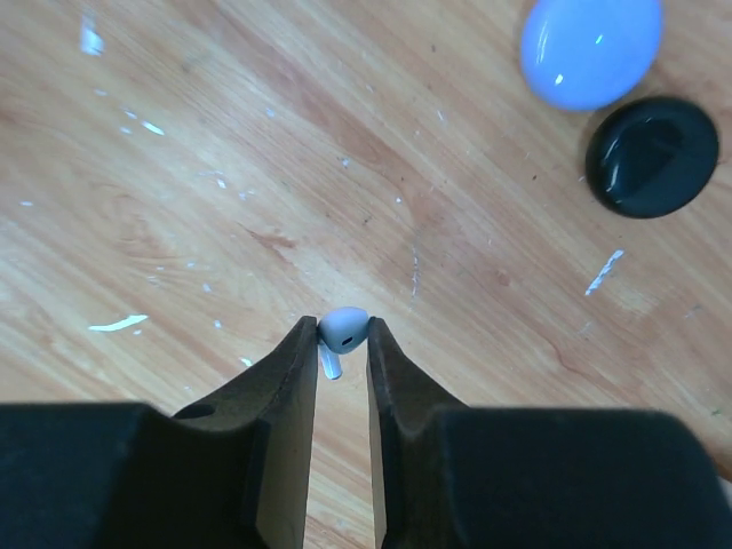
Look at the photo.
Would the tiny smooth white earbud seen at [344, 326] be more than 20 cm from the camera in this shot?
A) No
B) Yes

A)

Would point [676, 289] be more than 9.2 cm from the camera in this shot?
A) No
B) Yes

B)

Would point [517, 509] be more than 5 cm from the camera in this shot?
A) Yes
B) No

B)

Would point [197, 98] be more than 10 cm from the camera in this shot?
A) No
B) Yes

B)

